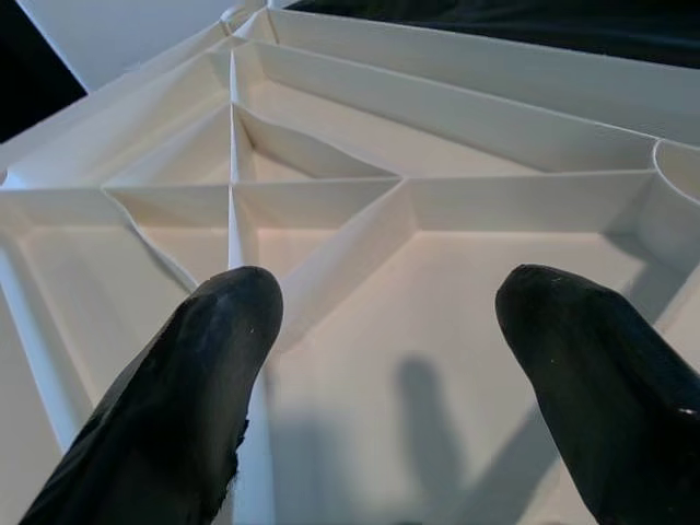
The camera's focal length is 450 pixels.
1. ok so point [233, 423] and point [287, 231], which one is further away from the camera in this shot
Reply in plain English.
Measured from the camera, the farther of point [233, 423] and point [287, 231] is point [287, 231].
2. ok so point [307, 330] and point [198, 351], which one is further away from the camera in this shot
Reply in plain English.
Measured from the camera, the farther of point [307, 330] and point [198, 351] is point [307, 330].
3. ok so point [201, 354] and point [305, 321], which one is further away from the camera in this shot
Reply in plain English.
Measured from the camera, the farther of point [201, 354] and point [305, 321] is point [305, 321].
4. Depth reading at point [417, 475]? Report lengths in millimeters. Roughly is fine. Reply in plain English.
The depth at point [417, 475] is 132 millimeters.
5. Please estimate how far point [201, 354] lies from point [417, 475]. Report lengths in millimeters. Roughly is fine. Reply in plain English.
Straight-line distance, point [201, 354] to point [417, 475]: 94 millimeters.
